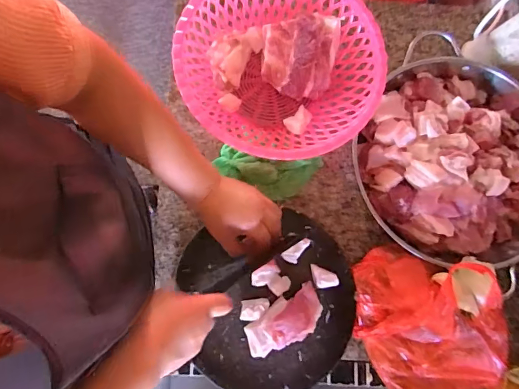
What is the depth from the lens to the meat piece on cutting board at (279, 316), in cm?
54.0
